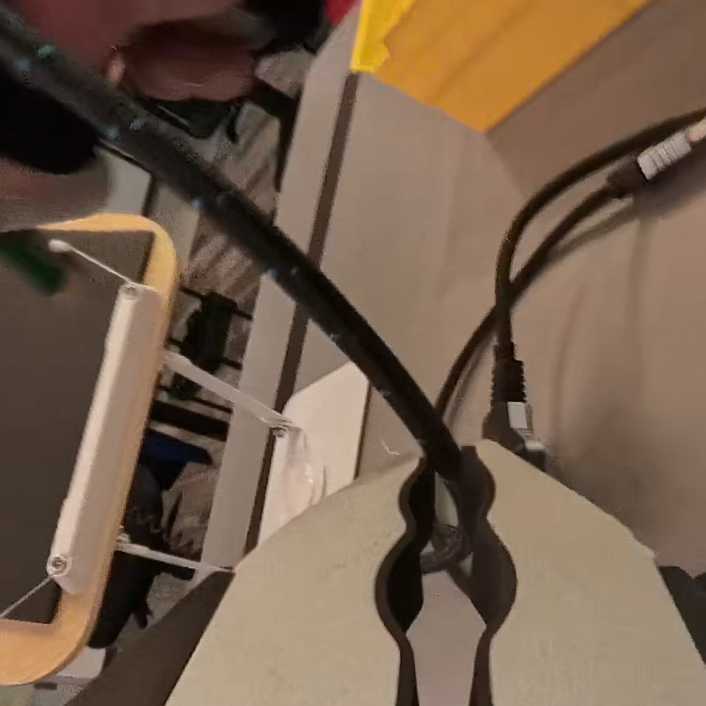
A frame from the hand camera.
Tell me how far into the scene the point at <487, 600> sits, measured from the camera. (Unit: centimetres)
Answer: Estimated at 9.7 cm.
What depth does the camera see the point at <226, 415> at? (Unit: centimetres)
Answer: 307.1 cm from the camera.
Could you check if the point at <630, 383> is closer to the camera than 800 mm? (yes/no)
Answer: Yes
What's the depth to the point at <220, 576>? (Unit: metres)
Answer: Estimated at 0.093 m.
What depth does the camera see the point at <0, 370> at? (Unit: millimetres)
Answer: I'd estimate 520 mm.
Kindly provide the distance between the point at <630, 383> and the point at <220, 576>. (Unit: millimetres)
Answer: Approximately 262 mm.
